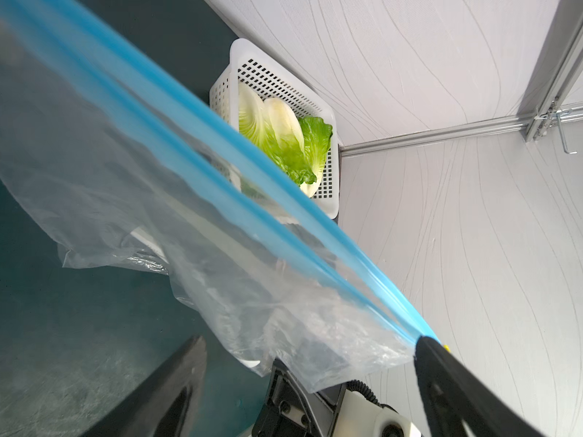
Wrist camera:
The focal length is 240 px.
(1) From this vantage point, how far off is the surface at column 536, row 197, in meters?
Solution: Somewhere near 0.615 meters.
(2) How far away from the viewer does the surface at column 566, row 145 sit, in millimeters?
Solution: Approximately 586 millimeters.
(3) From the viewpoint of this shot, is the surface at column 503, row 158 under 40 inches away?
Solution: yep
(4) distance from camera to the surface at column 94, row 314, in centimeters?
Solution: Estimated at 30.9 centimeters.
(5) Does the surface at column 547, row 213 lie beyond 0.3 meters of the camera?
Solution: yep
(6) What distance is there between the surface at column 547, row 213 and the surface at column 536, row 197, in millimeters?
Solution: They're about 45 millimeters apart.
